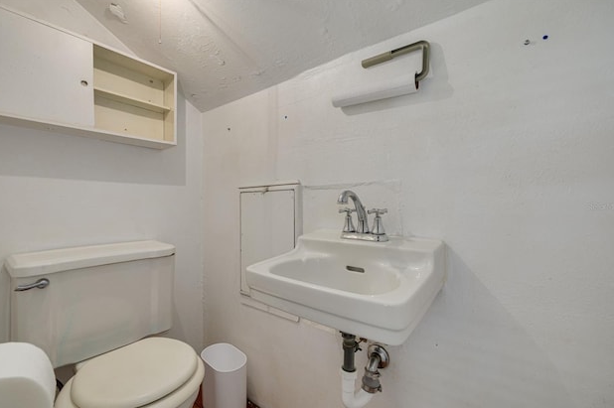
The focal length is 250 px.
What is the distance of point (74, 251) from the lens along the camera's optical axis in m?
1.05

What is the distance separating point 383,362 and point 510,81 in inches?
37.5

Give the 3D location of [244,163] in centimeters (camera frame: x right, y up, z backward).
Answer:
(-33, 22, -135)

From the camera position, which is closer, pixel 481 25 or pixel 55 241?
pixel 481 25

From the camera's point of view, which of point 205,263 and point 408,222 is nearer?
point 408,222

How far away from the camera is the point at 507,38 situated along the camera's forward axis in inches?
28.5

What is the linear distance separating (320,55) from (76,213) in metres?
1.28

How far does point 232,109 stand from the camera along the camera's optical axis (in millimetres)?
1409

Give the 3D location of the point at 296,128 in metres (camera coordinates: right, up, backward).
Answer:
(-0.05, 0.34, -1.16)

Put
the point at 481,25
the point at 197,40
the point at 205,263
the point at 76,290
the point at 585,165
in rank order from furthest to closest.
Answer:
the point at 205,263 → the point at 197,40 → the point at 76,290 → the point at 481,25 → the point at 585,165

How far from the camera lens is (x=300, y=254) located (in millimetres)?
957

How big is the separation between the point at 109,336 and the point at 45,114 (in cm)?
89

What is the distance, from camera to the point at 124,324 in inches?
41.5

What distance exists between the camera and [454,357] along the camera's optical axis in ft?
2.60

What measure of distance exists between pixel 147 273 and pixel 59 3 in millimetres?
1237

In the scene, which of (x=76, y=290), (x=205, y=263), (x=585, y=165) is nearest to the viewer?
(x=585, y=165)

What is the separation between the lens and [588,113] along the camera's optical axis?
2.09 feet

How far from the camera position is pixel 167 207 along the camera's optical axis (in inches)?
56.2

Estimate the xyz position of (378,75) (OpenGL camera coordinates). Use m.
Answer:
(0.26, 0.47, -0.94)

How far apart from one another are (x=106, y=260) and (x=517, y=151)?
146 centimetres

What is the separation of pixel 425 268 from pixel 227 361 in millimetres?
1190

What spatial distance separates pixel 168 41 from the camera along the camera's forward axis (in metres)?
1.15

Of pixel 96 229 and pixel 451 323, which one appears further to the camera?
pixel 96 229
